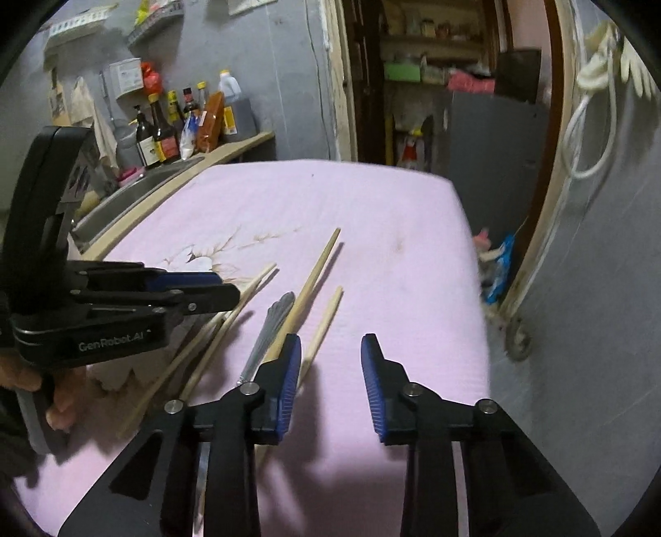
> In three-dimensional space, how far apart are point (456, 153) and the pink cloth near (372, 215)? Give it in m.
Somewhere around 0.898 m.
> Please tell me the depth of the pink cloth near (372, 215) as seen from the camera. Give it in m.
I'd estimate 0.260 m.
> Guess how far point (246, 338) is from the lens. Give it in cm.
About 16.7 cm from the camera.
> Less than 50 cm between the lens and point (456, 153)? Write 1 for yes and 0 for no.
0
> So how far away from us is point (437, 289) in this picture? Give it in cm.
It's about 17.7 cm away.
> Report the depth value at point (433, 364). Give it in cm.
Around 13.4 cm.
